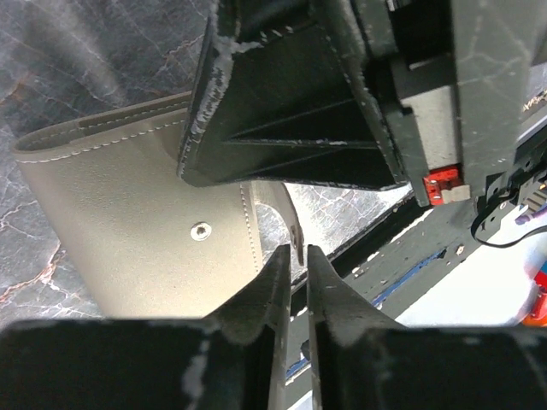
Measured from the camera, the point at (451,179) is 85 millimetres away.
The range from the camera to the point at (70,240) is 140 millimetres.
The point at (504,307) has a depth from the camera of 538 millimetres.
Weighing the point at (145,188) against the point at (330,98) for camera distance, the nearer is the point at (330,98).
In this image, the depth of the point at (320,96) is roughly 94 millimetres.
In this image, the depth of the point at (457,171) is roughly 82 millimetres.
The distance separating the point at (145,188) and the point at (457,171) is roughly 106 millimetres.
